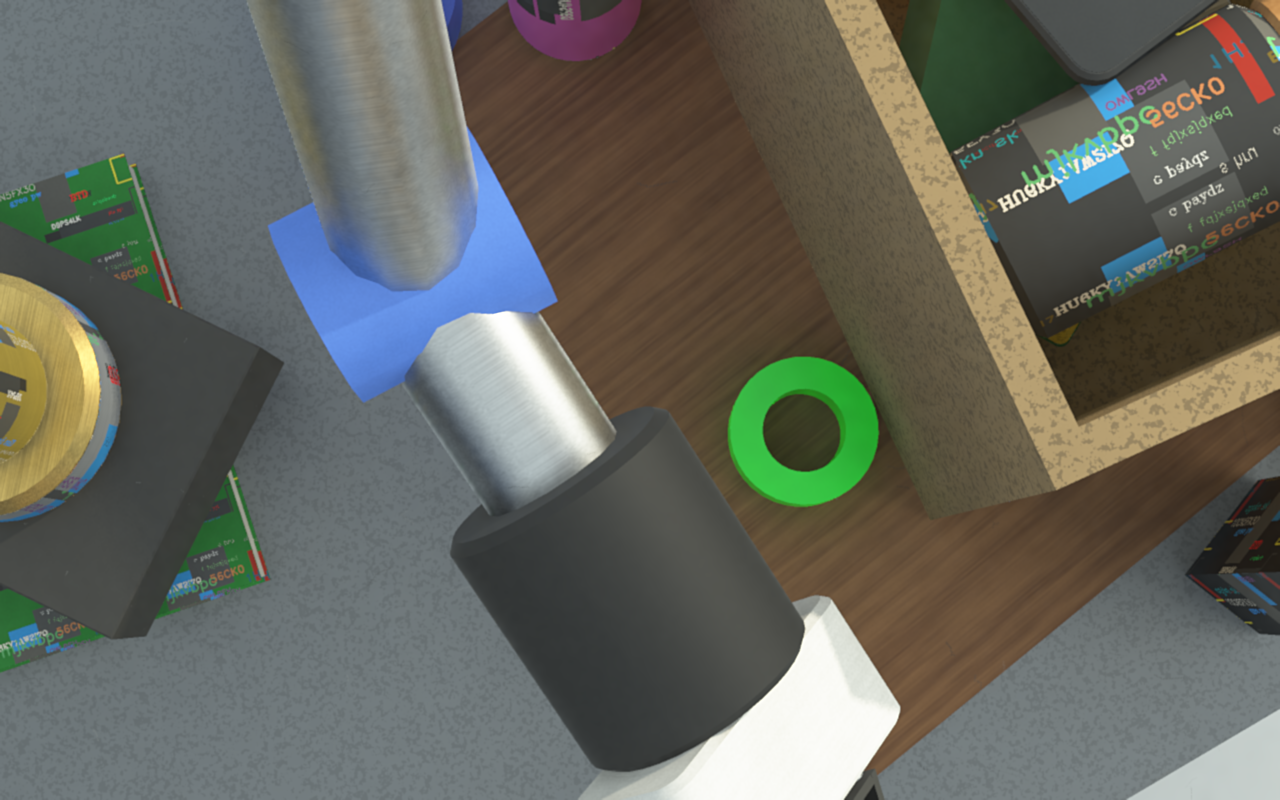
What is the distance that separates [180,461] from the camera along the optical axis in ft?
2.182

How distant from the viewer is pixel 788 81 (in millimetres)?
623

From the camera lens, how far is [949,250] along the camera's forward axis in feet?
1.693

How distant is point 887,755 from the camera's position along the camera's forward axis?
2.359 ft

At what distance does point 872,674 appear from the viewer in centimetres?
55.4

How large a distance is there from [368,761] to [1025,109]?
0.346 meters

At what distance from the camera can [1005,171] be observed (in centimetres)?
57.3

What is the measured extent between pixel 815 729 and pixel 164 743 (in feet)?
1.000

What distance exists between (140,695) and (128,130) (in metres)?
0.224

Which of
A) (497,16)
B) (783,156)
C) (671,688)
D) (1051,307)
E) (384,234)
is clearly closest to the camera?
(384,234)

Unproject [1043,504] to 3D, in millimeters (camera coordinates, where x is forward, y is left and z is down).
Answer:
(729, -158, 41)

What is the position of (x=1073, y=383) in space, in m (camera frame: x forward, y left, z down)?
(0.731, -0.170, -0.006)

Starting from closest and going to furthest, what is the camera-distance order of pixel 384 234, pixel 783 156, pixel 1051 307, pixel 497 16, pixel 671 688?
pixel 384 234
pixel 671 688
pixel 1051 307
pixel 783 156
pixel 497 16

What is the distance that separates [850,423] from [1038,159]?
0.557 ft

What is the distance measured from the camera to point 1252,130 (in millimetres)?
554

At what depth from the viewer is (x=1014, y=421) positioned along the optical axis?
52.2 centimetres

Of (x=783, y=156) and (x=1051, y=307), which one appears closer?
(x=1051, y=307)

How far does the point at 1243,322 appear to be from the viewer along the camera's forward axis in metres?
0.733

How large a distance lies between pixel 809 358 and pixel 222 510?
9.13 inches

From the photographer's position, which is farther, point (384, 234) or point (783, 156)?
point (783, 156)

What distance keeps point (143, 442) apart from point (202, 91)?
0.161 meters

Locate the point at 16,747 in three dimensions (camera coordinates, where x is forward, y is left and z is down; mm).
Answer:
(720, 241, 134)

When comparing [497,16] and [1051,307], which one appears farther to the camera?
[497,16]
